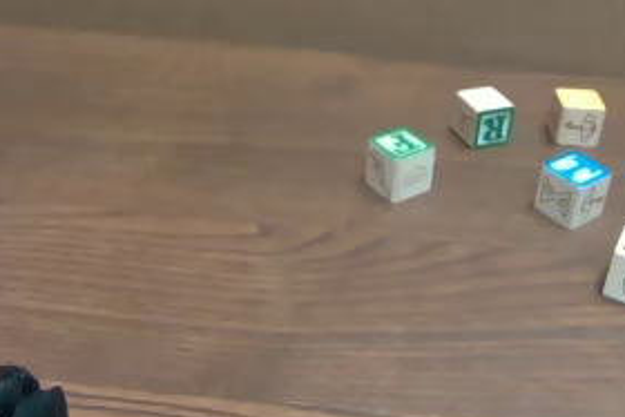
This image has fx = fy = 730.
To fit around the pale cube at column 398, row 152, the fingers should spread 0.04 m.
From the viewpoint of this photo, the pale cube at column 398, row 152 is 0.42 m away.
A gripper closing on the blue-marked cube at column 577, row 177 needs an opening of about 0.04 m.
